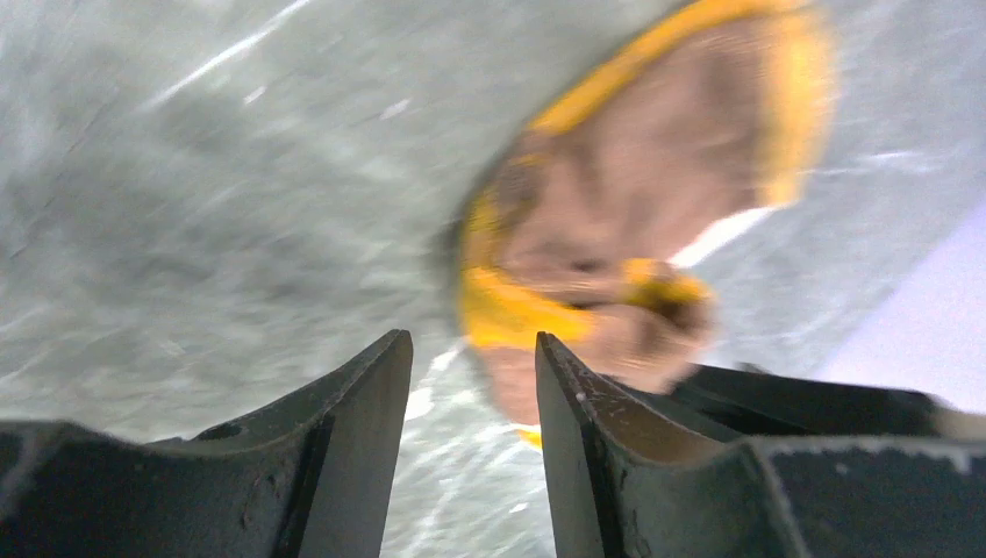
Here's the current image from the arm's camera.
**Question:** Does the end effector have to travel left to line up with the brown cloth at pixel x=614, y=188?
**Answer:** No

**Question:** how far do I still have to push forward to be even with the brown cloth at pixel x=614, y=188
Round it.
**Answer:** 6 centimetres

